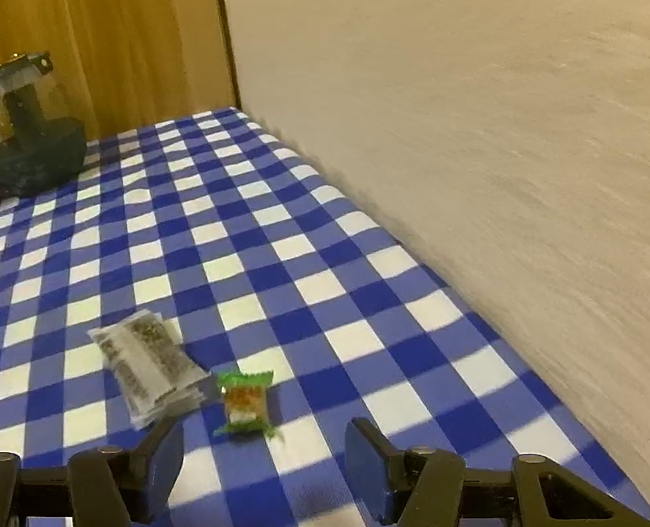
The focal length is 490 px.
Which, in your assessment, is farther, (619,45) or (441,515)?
(619,45)

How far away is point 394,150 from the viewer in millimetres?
348

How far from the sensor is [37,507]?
71mm

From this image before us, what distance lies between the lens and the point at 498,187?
255 millimetres

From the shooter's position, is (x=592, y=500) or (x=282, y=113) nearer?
(x=592, y=500)

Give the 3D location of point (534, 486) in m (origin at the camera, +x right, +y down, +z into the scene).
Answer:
(0.038, 0.038, 0.076)

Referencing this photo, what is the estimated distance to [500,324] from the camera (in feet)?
0.936

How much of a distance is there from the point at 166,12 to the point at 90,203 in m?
0.297

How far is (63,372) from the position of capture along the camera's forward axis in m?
0.281

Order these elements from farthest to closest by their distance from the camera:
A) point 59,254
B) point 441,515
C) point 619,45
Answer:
point 59,254 → point 619,45 → point 441,515

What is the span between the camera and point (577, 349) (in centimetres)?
22.5

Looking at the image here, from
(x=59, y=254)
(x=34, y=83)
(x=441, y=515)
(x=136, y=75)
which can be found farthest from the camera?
(x=136, y=75)

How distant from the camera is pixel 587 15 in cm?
16.1

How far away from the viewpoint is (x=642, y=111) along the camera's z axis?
0.155 meters

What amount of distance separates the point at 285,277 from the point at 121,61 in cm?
44.7

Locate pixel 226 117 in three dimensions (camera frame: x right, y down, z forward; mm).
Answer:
(-130, -201, 649)

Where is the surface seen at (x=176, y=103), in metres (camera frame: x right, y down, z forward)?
(-0.203, -0.231, 0.656)

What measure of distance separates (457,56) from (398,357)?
0.171 metres

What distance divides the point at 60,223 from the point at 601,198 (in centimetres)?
46.4

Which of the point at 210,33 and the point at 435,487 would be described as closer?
the point at 435,487

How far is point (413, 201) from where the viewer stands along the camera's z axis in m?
0.344

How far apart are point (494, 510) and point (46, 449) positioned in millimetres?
245

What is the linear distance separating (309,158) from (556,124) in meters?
0.334
